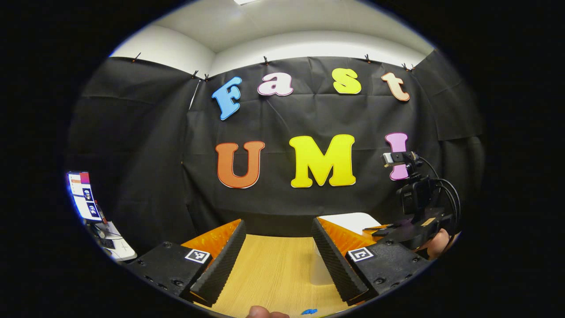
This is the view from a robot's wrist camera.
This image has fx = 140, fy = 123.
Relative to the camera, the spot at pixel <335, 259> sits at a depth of 6.6 cm.
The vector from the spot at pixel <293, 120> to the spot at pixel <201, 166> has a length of 60.1 cm.
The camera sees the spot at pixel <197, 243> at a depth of 7.6 cm.
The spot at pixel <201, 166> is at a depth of 74.7 cm.
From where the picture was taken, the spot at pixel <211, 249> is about 7.3 cm away.
